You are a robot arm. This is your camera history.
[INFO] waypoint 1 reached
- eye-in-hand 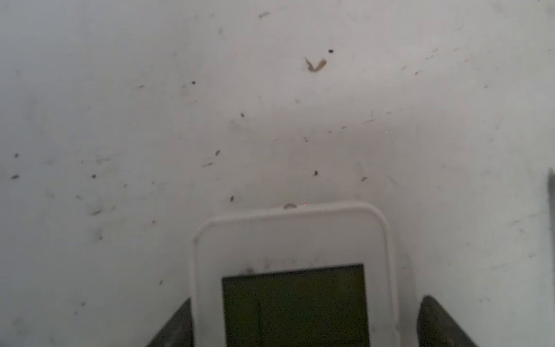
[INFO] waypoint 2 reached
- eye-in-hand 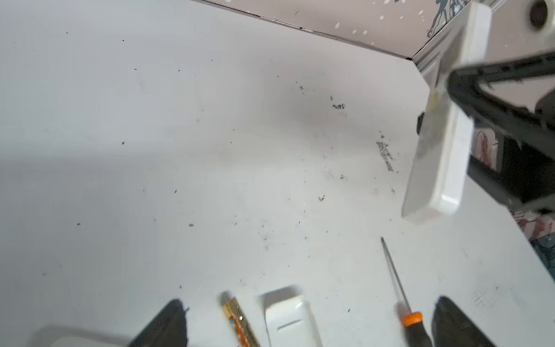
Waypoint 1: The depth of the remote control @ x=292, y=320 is 9.0 centimeters.
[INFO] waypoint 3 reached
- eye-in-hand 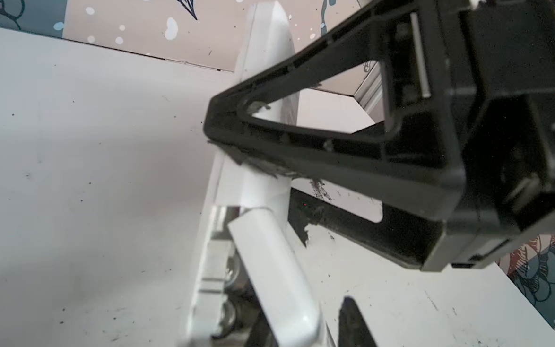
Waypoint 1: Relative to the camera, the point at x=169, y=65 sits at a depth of 10.5 centimeters.
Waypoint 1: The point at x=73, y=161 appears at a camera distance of 10.9 centimeters.
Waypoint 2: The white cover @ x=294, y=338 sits 25.4 centimeters from the camera.
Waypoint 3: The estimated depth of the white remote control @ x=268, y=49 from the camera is 12.4 centimeters.
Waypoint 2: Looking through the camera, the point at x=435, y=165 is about 15.8 centimeters away.
